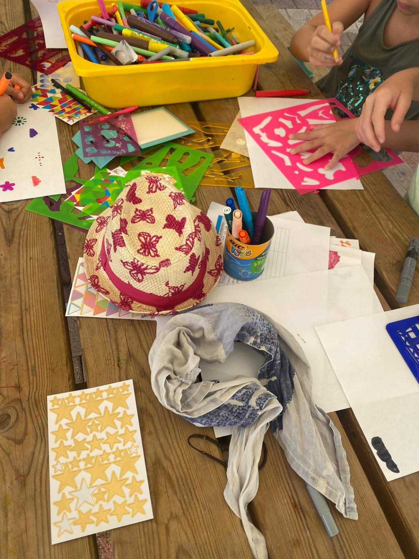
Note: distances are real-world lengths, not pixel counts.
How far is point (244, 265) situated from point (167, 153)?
0.34 meters

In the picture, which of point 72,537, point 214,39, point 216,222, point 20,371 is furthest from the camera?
point 214,39

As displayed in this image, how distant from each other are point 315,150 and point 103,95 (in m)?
0.47

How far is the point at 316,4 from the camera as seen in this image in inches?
96.7

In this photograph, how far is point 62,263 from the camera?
45.1 inches

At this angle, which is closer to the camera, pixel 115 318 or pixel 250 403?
pixel 250 403

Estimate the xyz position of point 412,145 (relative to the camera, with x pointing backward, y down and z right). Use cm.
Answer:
(-94, -32, 48)

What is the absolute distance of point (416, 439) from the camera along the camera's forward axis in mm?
550

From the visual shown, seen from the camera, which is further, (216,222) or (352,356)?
(216,222)

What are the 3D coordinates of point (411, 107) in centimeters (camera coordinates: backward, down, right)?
(-105, -46, 54)

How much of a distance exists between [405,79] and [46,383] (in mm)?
865

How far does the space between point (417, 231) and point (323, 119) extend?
13.8 inches

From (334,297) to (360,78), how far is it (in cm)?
74

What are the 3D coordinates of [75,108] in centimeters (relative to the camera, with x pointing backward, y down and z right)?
(-87, -38, -29)

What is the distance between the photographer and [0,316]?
23.6 inches

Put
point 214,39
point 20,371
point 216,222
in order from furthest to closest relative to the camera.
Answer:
point 214,39 > point 216,222 > point 20,371

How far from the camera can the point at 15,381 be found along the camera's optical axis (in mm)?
547

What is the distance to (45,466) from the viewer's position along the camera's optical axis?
49 centimetres

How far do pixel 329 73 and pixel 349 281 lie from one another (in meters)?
0.86

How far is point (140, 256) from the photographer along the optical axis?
538 mm

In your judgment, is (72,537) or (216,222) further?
(216,222)

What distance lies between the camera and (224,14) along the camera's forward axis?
979 mm

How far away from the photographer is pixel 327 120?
3.03ft
